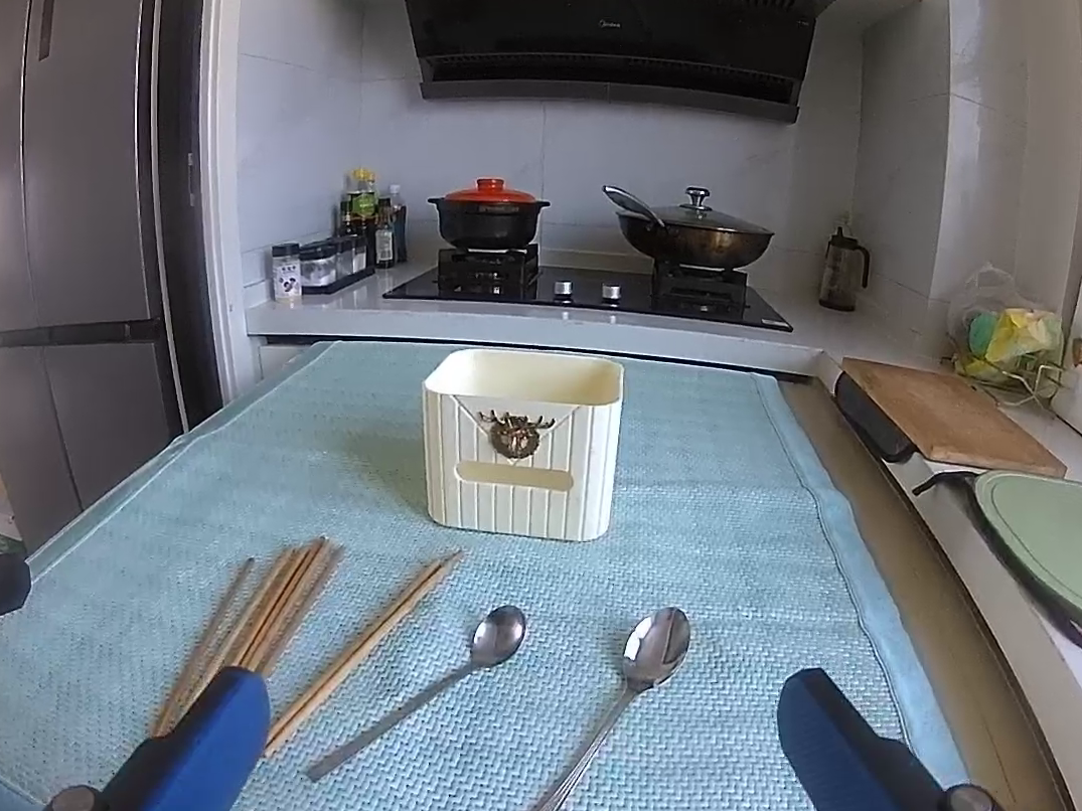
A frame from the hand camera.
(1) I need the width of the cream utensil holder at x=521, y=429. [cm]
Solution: 15.7 cm
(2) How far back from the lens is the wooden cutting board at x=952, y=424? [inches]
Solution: 23.6 in
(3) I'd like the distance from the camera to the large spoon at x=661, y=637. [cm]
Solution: 39.2 cm
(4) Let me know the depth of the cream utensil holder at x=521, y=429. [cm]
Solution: 48.1 cm
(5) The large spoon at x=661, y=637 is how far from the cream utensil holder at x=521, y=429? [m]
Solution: 0.192 m
